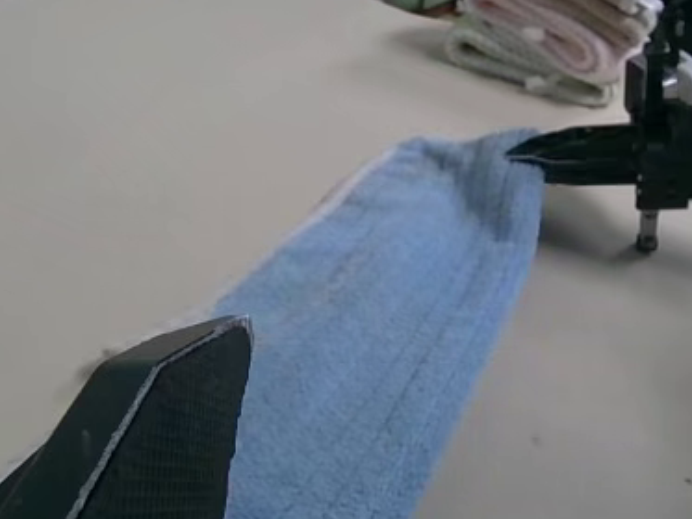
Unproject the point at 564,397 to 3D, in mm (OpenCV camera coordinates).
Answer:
(89, 57, 289)

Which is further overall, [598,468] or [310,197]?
[310,197]

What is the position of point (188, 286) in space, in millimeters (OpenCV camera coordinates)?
(-64, 11, 309)

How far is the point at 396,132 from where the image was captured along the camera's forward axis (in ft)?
1.632

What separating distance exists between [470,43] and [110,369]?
63.3 cm

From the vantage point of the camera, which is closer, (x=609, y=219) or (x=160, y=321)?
(x=160, y=321)

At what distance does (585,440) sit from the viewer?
27.0 cm

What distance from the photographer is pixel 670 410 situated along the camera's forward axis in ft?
0.964

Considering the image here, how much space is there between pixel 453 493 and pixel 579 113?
1.553 ft

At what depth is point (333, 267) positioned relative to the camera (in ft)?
1.073

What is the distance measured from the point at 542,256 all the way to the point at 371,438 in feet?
0.593

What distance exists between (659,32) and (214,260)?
26.0cm

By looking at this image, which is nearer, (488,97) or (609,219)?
(609,219)

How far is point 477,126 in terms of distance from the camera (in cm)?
54.1

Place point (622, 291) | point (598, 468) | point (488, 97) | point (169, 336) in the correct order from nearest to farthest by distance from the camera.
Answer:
point (169, 336), point (598, 468), point (622, 291), point (488, 97)

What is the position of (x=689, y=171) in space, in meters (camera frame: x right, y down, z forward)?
(0.179, -0.047, 0.365)

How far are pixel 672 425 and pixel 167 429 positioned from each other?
10.37 inches

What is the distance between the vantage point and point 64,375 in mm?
255

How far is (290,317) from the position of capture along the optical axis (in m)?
0.290

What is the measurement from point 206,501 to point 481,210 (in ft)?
1.101

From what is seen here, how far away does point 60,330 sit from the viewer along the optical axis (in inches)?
10.80

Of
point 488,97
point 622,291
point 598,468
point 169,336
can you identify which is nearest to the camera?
point 169,336

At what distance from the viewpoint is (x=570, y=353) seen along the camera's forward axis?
316 millimetres
